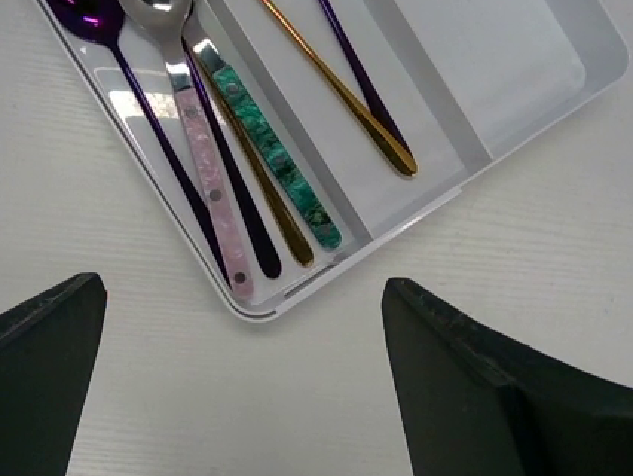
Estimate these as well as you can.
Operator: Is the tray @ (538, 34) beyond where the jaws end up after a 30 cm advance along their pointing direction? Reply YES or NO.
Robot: NO
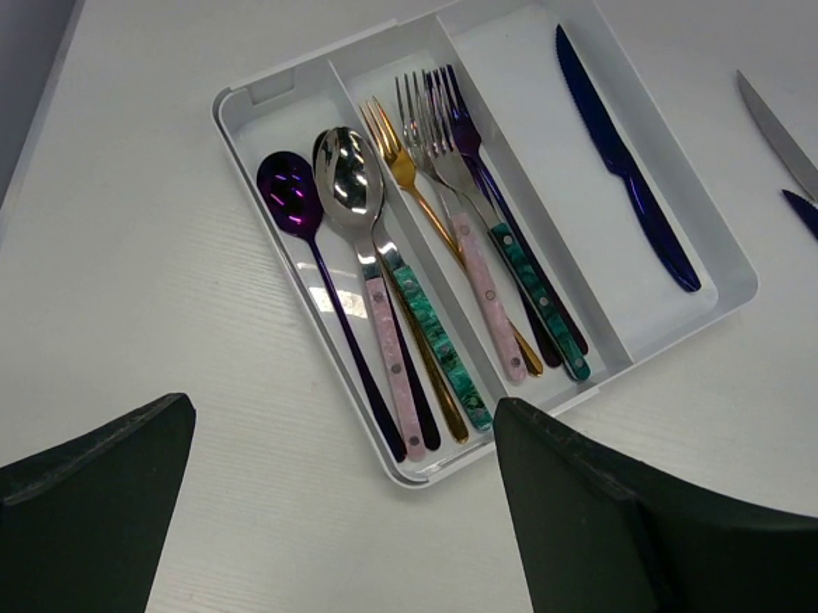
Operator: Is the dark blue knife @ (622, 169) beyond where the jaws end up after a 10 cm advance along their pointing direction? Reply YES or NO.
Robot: YES
